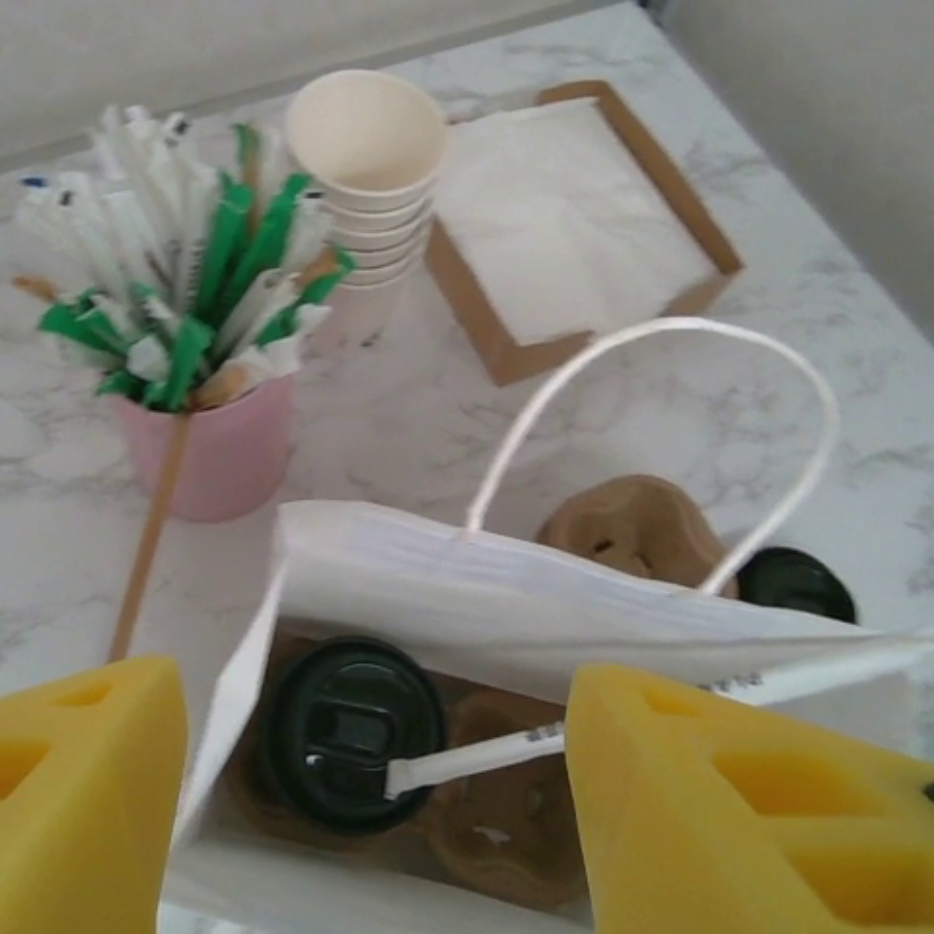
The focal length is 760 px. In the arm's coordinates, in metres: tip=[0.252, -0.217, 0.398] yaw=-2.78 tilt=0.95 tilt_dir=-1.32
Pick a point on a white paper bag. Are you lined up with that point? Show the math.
White paper bag: pixel (530, 613)
Going straight down, the gripper lands at: (292, 779)
Error right in the picture ≈ 0.084 m
Error up in the picture ≈ 0.057 m
Picture right, in the arm's axes = (cos(yaw), sin(yaw)) = (cos(-2.78), sin(-2.78)) = (-0.935, -0.354)
Picture up, in the arm's axes = (-sin(yaw), cos(yaw)) = (0.354, -0.935)
Move = error right * picture right + error up * picture up = 0.084 * (-0.935, -0.354) + 0.057 * (0.354, -0.935) = (-0.058, -0.083) m
Target = tip + move = (0.252, -0.217) + (-0.058, -0.083) = (0.194, -0.300) m
Length of the move = sqrt((-0.058)^2 + (-0.083)^2) = 0.101 m
Lined up (within 0.02 m)? 0.101 >= 0.02, so no
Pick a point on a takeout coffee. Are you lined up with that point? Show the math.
Takeout coffee: pixel (345, 730)
Going straight down, the gripper lands at: (292, 779)
Error right in the picture ≈ 0.022 m
Error up in the picture ≈ 0.021 m
Picture right, in the arm's axes = (cos(yaw), sin(yaw)) = (cos(-2.78), sin(-2.78)) = (-0.935, -0.354)
Picture up, in the arm's axes = (-sin(yaw), cos(yaw)) = (0.354, -0.935)
Move = error right * picture right + error up * picture up = 0.022 * (-0.935, -0.354) + 0.021 * (0.354, -0.935) = (-0.013, -0.027) m
Target = tip + move = (0.252, -0.217) + (-0.013, -0.027) = (0.239, -0.244) m
Length of the move = sqrt((-0.013)^2 + (-0.027)^2) = 0.030 m
Lined up (within 0.02 m)? 0.030 >= 0.02, so no
